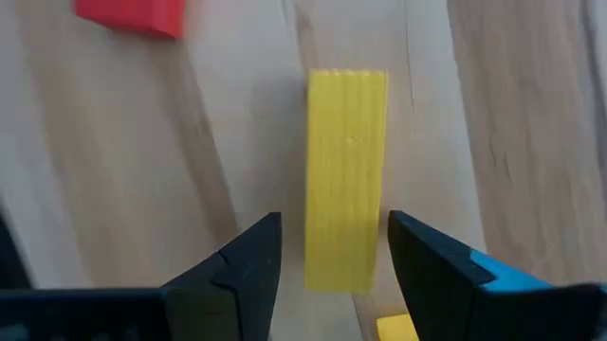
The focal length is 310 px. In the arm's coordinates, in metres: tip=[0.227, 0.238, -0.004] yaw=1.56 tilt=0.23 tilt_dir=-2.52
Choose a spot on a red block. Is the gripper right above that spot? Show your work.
Red block: at (129, 18)
Where the gripper would land: (338, 223)
Gap right in the image ≈ -0.066 m
Gap up in the image ≈ 0.067 m
Image right, in the arm's axes = (cos(yaw), sin(yaw)) = (cos(1.56), sin(1.56)) = (0.011, 1.000)
Image up, in the arm's axes = (-sin(yaw), cos(yaw)) = (-1.000, 0.011)
Move = gap right × image right + gap up × image up = -0.066 × (0.011, 1.000) + 0.067 × (-1.000, 0.011) = (-0.068, -0.065) m
New position = tip + move = (0.227, 0.238) + (-0.068, -0.065) = (0.159, 0.173) m
Length of the move = √((-0.068)² + (-0.065)²) = 0.094 m
Lined up (within 0.02 m)? 0.094 ≥ 0.02, so no
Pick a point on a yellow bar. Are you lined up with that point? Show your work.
Yellow bar: at (346, 170)
Where the gripper would land: (338, 223)
Gap right in the image ≈ 0.003 m
Gap up in the image ≈ 0.021 m
Image right, in the arm's axes = (cos(yaw), sin(yaw)) = (cos(1.56), sin(1.56)) = (0.011, 1.000)
Image up, in the arm's axes = (-sin(yaw), cos(yaw)) = (-1.000, 0.011)
Move = gap right × image right + gap up × image up = 0.003 × (0.011, 1.000) + 0.021 × (-1.000, 0.011) = (-0.021, 0.003) m
New position = tip + move = (0.227, 0.238) + (-0.021, 0.003) = (0.206, 0.241) m
Length of the move = √((-0.021)² + 0.003²) = 0.021 m
Lined up (within 0.02 m)? 0.021 ≥ 0.02, so no
